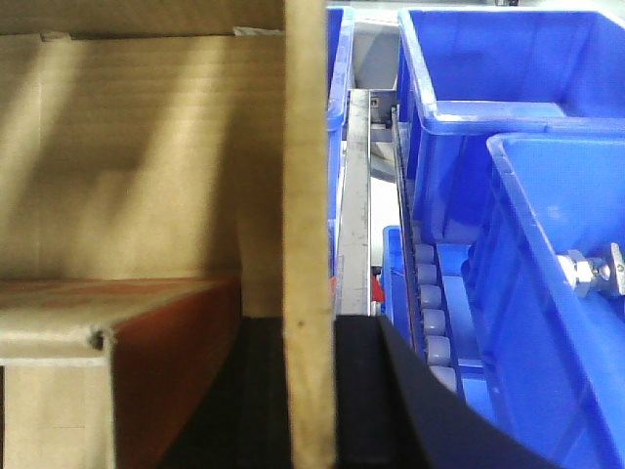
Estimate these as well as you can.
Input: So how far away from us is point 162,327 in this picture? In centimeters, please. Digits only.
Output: 16.0
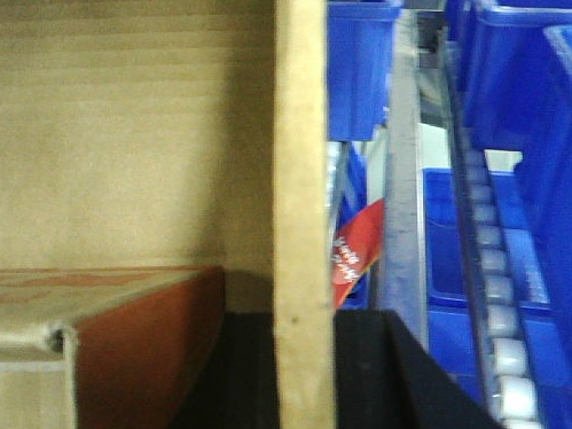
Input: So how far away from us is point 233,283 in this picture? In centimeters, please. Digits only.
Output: 24.9
